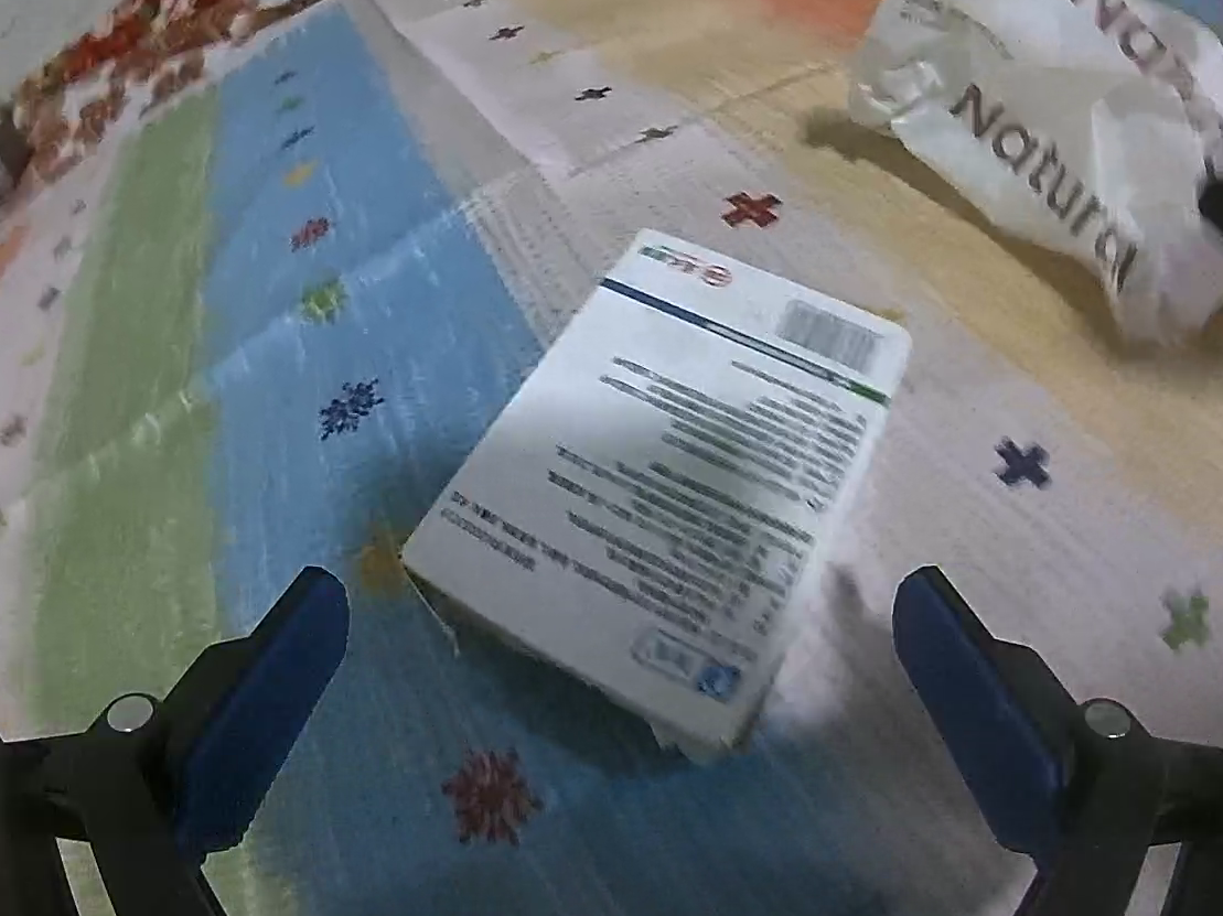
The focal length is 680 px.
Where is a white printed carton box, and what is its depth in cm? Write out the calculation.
Pixel: (665, 478)
Opposite edges: (529, 375), (818, 559)
Span in the image = √((818 - 529)² + (559 - 375)²) = 343 px
Real span ≈ 7.0 cm
Distance from the camera = focal length × real span / span in the image = 680 × 7.0 / 343 = 13.9 cm
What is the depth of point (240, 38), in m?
0.502
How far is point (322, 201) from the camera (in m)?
0.278
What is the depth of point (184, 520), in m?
0.180
